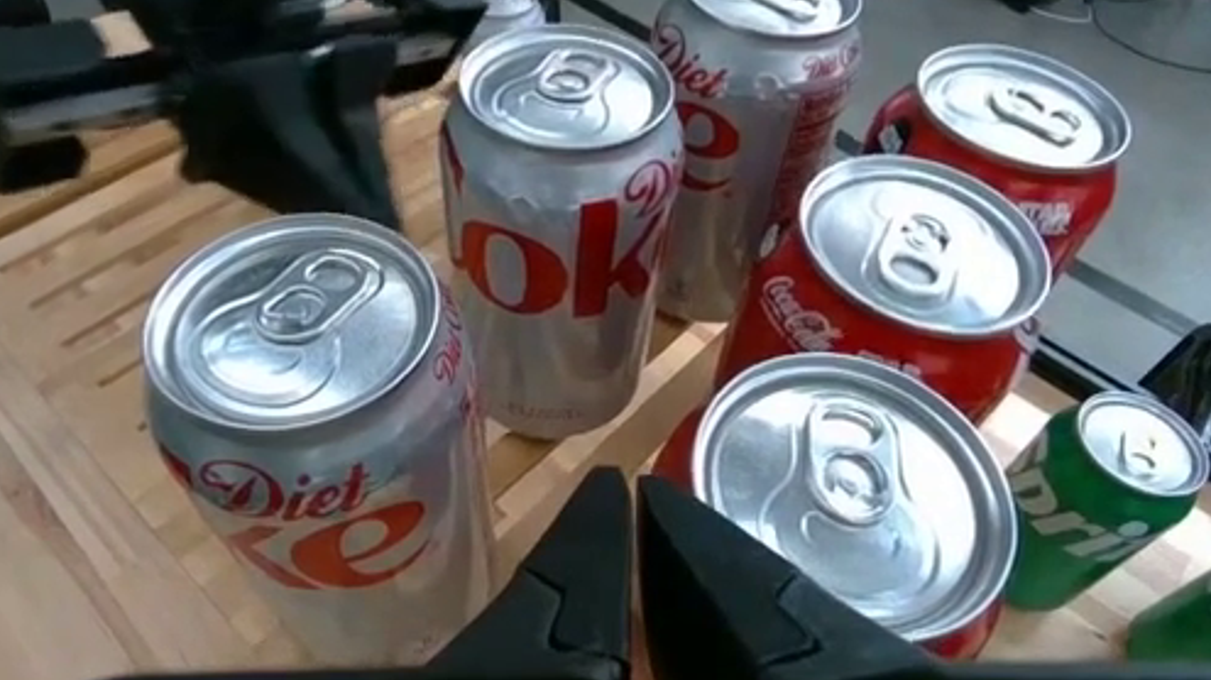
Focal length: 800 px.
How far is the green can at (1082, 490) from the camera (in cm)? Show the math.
Real span ≈ 6.4 cm
Edge pixels: (1042, 434), (1129, 555)
Span in pixels = sqrt((1129 - 1042)^2 + (555 - 434)^2) = 149 px
Depth = focal length * real span / span in pixels = 800 * 6.4 / 149 = 34.4 cm
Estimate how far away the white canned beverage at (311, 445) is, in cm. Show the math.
Real span ≈ 5.6 cm
Edge pixels: (172, 467), (474, 420)
Span in pixels = sqrt((474 - 172)^2 + (467 - 420)^2) = 306 px
Depth = focal length * real span / span in pixels = 800 * 5.6 / 306 = 14.6 cm
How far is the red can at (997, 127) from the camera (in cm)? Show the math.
Real span ≈ 5.7 cm
Edge pixels: (917, 77), (1111, 200)
Span in pixels = sqrt((1111 - 917)^2 + (200 - 77)^2) = 230 px
Depth = focal length * real span / span in pixels = 800 * 5.7 / 230 = 19.8 cm
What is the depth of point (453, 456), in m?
0.160
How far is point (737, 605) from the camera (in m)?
0.068
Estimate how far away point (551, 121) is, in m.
0.190
